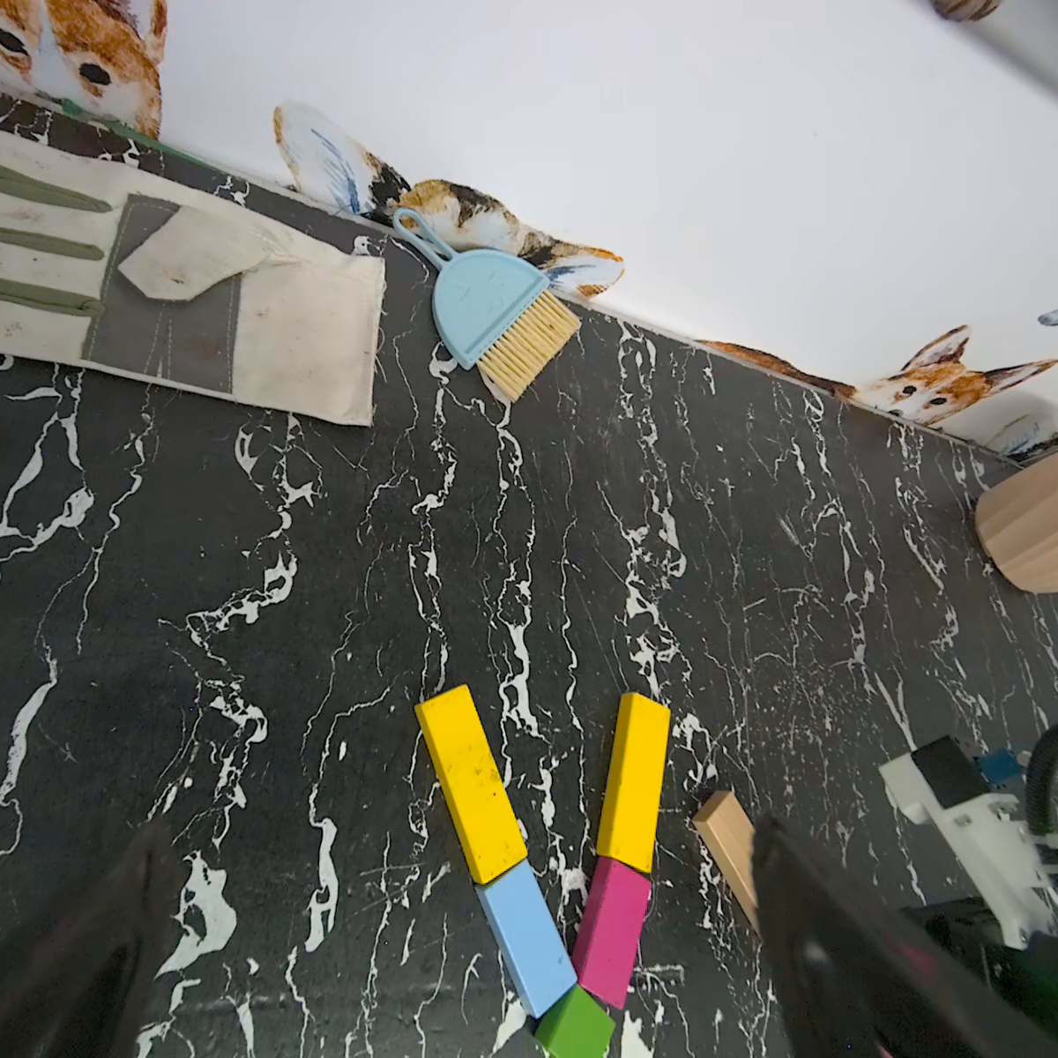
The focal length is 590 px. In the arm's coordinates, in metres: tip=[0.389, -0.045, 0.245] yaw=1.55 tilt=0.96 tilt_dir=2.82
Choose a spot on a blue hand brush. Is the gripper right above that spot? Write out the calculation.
Blue hand brush: pixel (501, 321)
Going straight down, the gripper lands at: (281, 819)
Gap right in the image: about 0.117 m
Gap up in the image: about 0.316 m
Image right, in the arm's axes = (cos(yaw), sin(yaw)) = (cos(1.55), sin(1.55)) = (0.021, 1.000)
Image up, in the arm's axes = (-sin(yaw), cos(yaw)) = (-1.000, 0.021)
Move = gap right * image right + gap up * image up = 0.117 * (0.021, 1.000) + 0.316 * (-1.000, 0.021) = (-0.314, 0.124) m
Goal = tip + move = (0.389, -0.045) + (-0.314, 0.124) = (0.075, 0.079) m
Length of the move = sqrt((-0.314)^2 + 0.124^2) = 0.338 m
Lined up (within 0.02 m)? 0.338 >= 0.02, so no
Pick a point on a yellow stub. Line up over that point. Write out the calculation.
Yellow stub: pixel (465, 765)
Going straight down, the gripper lands at: (281, 819)
Gap right in the image: about 0.090 m
Gap up in the image: about 0.024 m
Image right, in the arm's axes = (cos(yaw), sin(yaw)) = (cos(1.55), sin(1.55)) = (0.021, 1.000)
Image up, in the arm's axes = (-sin(yaw), cos(yaw)) = (-1.000, 0.021)
Move = gap right * image right + gap up * image up = 0.090 * (0.021, 1.000) + 0.024 * (-1.000, 0.021) = (-0.022, 0.091) m
Goal = tip + move = (0.389, -0.045) + (-0.022, 0.091) = (0.367, 0.046) m
Length of the move = sqrt((-0.022)^2 + 0.091^2) = 0.094 m
Lined up already (within 0.02 m)? 0.094 >= 0.02, so no
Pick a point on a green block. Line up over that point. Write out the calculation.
Green block: pixel (577, 1026)
Going straight down, the gripper lands at: (281, 819)
Gap right in the image: about 0.150 m
Gap up in the image: about -0.087 m
Image right, in the arm's axes = (cos(yaw), sin(yaw)) = (cos(1.55), sin(1.55)) = (0.021, 1.000)
Image up, in the arm's axes = (-sin(yaw), cos(yaw)) = (-1.000, 0.021)
Move = gap right * image right + gap up * image up = 0.150 * (0.021, 1.000) + (-0.087) * (-1.000, 0.021) = (0.090, 0.148) m
Goal = tip + move = (0.389, -0.045) + (0.090, 0.148) = (0.479, 0.103) m
Length of the move = sqrt(0.090^2 + 0.148^2) = 0.173 m
Lined up already (within 0.02 m)? 0.173 >= 0.02, so no
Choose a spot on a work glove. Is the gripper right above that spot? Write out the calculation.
Work glove: pixel (231, 310)
Going straight down, the gripper lands at: (281, 819)
Gap right in the image: about -0.065 m
Gap up in the image: about 0.266 m
Image right, in the arm's axes = (cos(yaw), sin(yaw)) = (cos(1.55), sin(1.55)) = (0.021, 1.000)
Image up, in the arm's axes = (-sin(yaw), cos(yaw)) = (-1.000, 0.021)
Move = gap right * image right + gap up * image up = -0.065 * (0.021, 1.000) + 0.266 * (-1.000, 0.021) = (-0.267, -0.059) m
Goal = tip + move = (0.389, -0.045) + (-0.267, -0.059) = (0.122, -0.104) m
Length of the move = sqrt((-0.267)^2 + (-0.059)^2) = 0.273 m
Lined up (within 0.02 m)? 0.273 >= 0.02, so no
